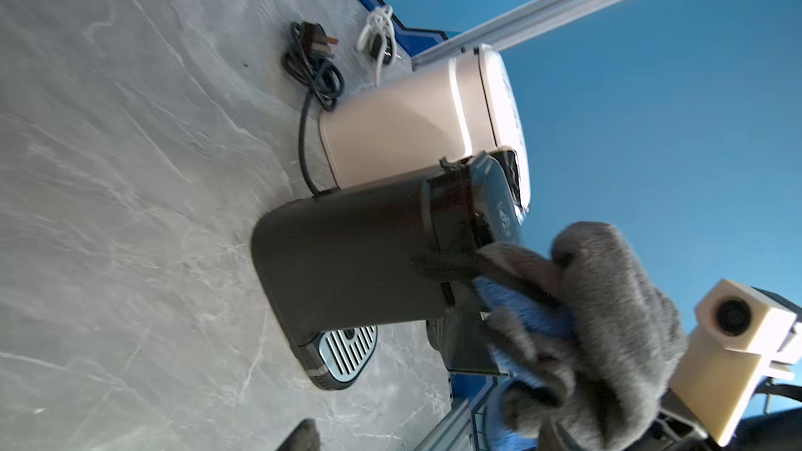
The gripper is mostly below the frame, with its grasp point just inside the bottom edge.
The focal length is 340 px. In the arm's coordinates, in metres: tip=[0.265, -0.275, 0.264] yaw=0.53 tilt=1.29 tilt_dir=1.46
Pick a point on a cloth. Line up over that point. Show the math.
Cloth: pixel (612, 323)
Going straight down, the gripper lands at: (38, 419)
Error right in the picture ≈ 0.076 m
Error up in the picture ≈ 0.038 m
Picture right, in the arm's axes = (cos(yaw), sin(yaw)) = (cos(0.53), sin(0.53)) = (0.863, 0.506)
Picture up, in the arm's axes = (-sin(yaw), cos(yaw)) = (-0.506, 0.863)
Move = error right · picture right + error up · picture up = 0.076 · (0.863, 0.506) + 0.038 · (-0.506, 0.863) = (0.046, 0.071) m
Goal = tip + move = (0.265, -0.275) + (0.046, 0.071) = (0.311, -0.204) m
Distance to move = √(0.046² + 0.071²) = 0.085 m
Lined up already (within 0.02 m)? 0.085 ≥ 0.02, so no
